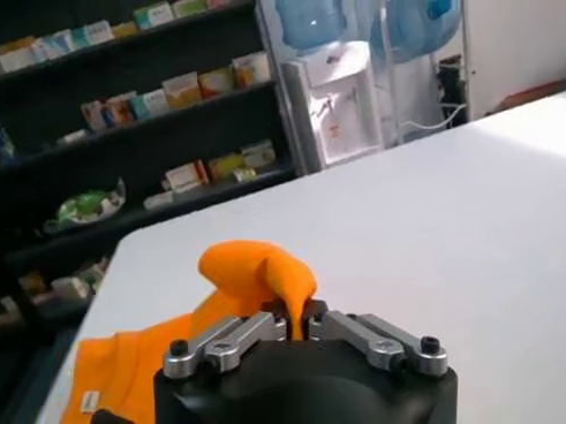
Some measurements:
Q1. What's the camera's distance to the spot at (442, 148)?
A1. approx. 0.60 m

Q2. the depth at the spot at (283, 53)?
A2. approx. 1.63 m

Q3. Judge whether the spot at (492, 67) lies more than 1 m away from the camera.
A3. yep

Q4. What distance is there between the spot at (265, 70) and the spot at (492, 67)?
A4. approx. 1.26 m

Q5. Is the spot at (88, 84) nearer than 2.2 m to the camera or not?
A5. yep

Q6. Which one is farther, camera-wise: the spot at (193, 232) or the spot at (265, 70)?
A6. the spot at (265, 70)

